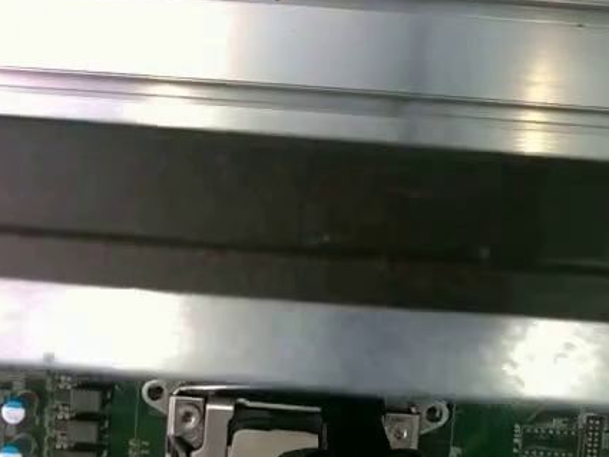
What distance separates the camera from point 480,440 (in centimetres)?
19.4

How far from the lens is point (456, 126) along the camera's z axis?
0.720ft

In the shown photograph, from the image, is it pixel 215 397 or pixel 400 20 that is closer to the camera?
pixel 215 397

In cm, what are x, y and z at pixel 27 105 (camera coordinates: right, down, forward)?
(-10.8, -4.8, 22.1)

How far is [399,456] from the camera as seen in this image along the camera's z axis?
4.58 inches

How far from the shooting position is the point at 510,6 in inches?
8.42

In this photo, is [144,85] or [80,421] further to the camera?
[144,85]

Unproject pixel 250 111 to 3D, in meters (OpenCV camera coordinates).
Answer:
(-0.021, -0.046, 0.221)

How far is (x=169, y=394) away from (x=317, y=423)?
50 millimetres

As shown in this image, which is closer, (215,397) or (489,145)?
(215,397)

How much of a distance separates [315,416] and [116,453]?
0.228ft

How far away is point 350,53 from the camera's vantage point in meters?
0.217

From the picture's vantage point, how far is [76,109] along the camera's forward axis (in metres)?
0.221

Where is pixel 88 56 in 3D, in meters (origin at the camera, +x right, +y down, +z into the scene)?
(-0.084, -0.067, 0.219)

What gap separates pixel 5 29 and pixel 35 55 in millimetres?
16

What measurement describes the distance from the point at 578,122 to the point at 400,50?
75mm

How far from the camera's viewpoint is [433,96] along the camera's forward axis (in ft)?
0.715

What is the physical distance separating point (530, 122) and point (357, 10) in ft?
0.264

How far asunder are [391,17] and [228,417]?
0.515 ft

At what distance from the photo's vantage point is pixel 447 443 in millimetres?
194

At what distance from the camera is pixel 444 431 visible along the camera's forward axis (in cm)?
19.3
